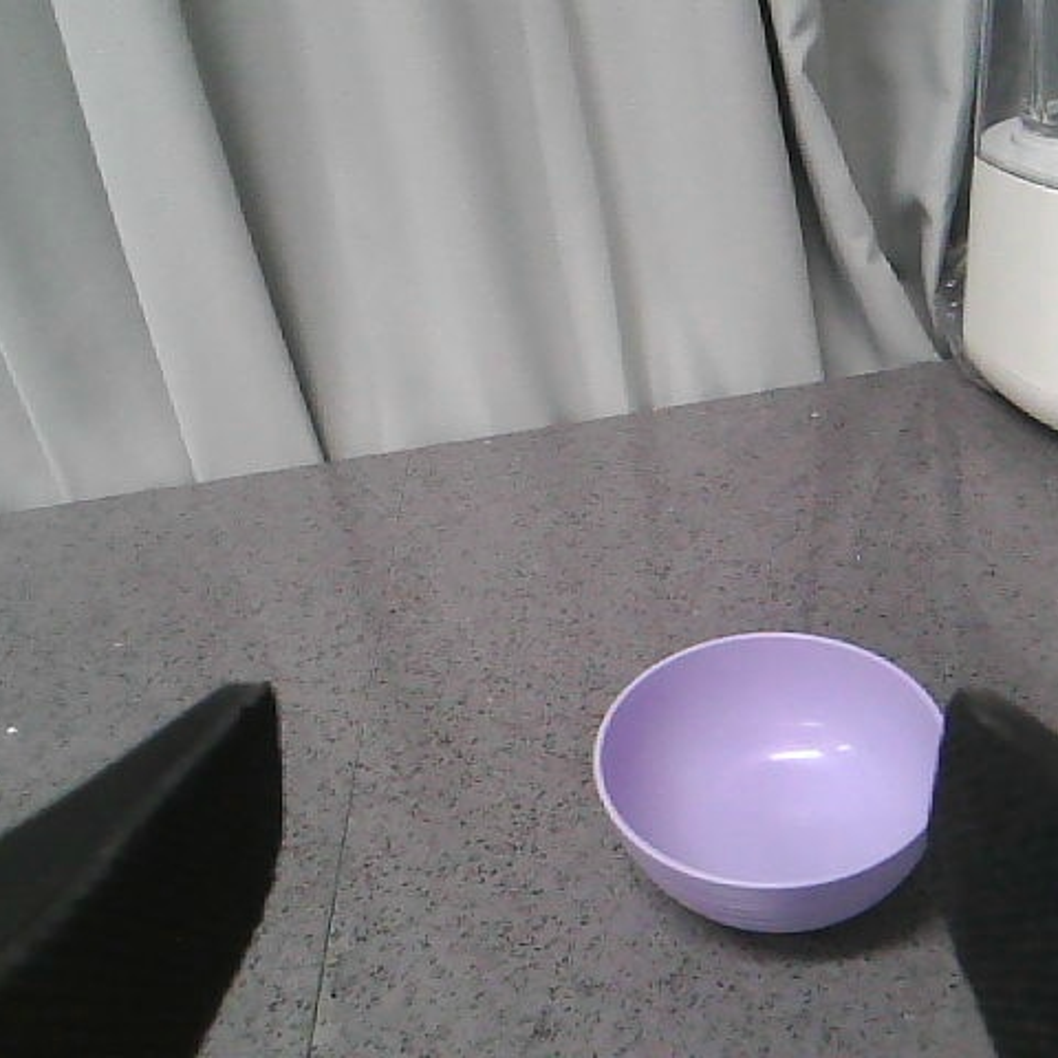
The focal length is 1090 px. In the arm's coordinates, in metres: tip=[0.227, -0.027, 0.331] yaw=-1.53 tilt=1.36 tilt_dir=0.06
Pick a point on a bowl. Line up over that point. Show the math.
Bowl: pixel (765, 759)
Spot straight below the gripper: below the picture
Error right in the picture ≈ 0.047 m
Error up in the picture ≈ 0.242 m
Picture right, in the arm's axes = (cos(yaw), sin(yaw)) = (cos(-1.53), sin(-1.53)) = (0.041, -0.999)
Picture up, in the arm's axes = (-sin(yaw), cos(yaw)) = (0.999, 0.041)
Move = error right × picture right + error up × picture up = 0.047 × (0.041, -0.999) + 0.242 × (0.999, 0.041) = (0.244, -0.037) m
New position = tip + move = (0.227, -0.027) + (0.244, -0.037) = (0.471, -0.064) m
Distance to move = √(0.244² + (-0.037)²) = 0.247 m
Lined up before the move (within 0.02 m)? 0.247 ≥ 0.02, so no
